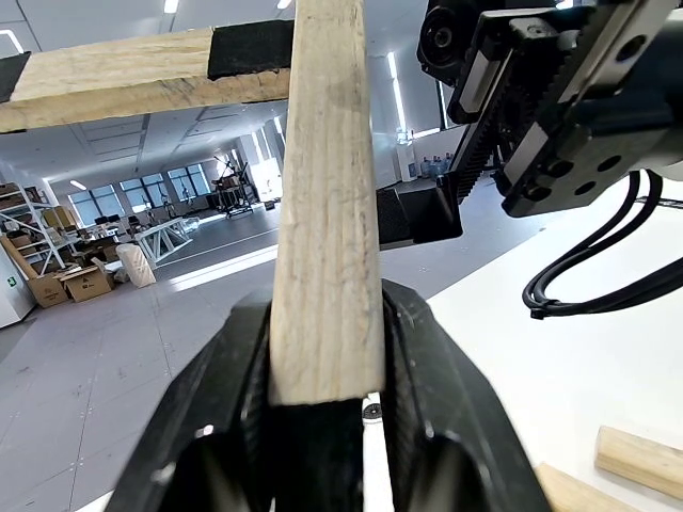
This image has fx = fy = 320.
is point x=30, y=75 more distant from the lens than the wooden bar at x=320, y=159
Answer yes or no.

Yes.

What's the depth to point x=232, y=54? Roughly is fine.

13 cm.

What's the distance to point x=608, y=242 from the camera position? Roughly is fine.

20 cm.

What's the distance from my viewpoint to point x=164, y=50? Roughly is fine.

13 cm.

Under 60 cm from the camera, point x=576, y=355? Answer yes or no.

Yes.

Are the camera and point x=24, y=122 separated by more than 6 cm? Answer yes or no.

Yes.

